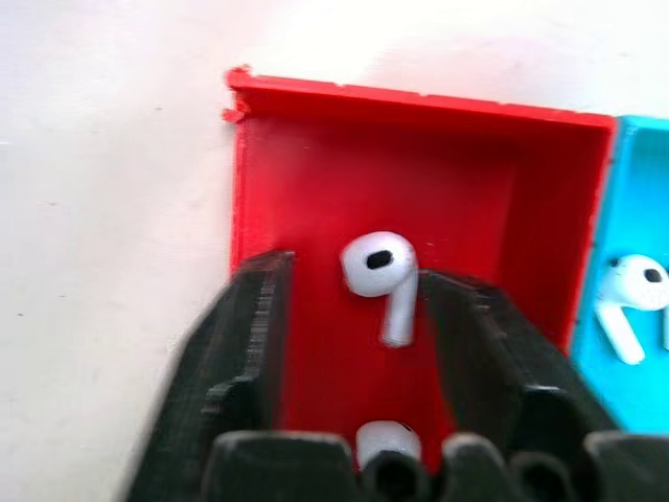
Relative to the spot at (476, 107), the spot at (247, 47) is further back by 2.3 centimeters.
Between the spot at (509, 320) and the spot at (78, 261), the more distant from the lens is the spot at (78, 261).
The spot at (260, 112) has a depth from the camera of 9.1 centimeters.
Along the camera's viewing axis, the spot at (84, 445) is 10.9 centimeters out.
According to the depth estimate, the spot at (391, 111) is 7.8 centimeters from the camera.
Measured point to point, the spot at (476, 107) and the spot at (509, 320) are 3.9 centimeters apart.
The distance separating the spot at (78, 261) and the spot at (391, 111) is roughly 8.2 centimeters.
